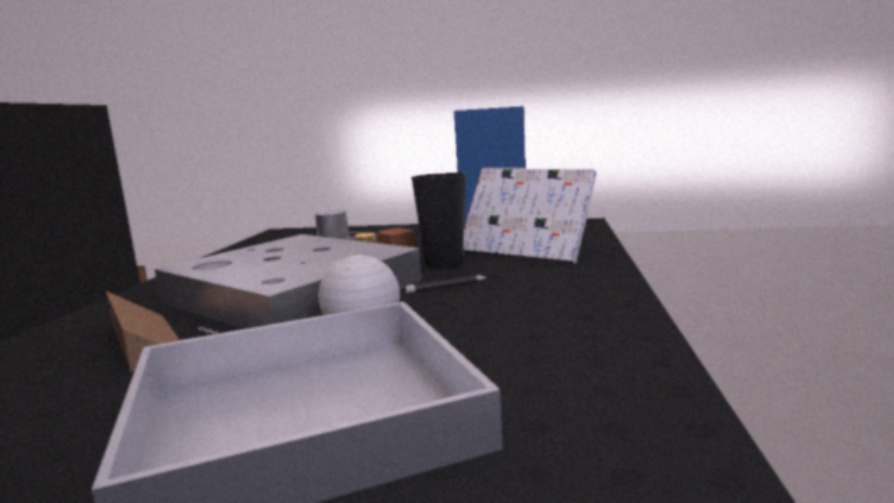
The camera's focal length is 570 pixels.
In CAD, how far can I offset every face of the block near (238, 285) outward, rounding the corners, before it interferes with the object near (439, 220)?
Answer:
~0.04 m.
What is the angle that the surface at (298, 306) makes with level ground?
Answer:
~90 degrees.
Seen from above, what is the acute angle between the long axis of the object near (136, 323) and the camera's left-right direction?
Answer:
~55 degrees.
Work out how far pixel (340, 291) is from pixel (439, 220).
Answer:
~0.23 m.
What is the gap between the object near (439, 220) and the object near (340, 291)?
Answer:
~0.17 m.
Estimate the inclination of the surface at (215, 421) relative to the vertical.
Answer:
~90 degrees.
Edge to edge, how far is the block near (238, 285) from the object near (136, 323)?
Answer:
~0.02 m.
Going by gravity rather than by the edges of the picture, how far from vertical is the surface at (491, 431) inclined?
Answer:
~0 degrees.
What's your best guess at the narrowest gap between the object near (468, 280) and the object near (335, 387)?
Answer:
~0.13 m.
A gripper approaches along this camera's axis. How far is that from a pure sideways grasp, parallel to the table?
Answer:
~13 degrees.
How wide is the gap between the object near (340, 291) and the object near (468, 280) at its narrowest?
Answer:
~0.08 m.
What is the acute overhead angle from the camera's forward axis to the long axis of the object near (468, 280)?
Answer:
~72 degrees.
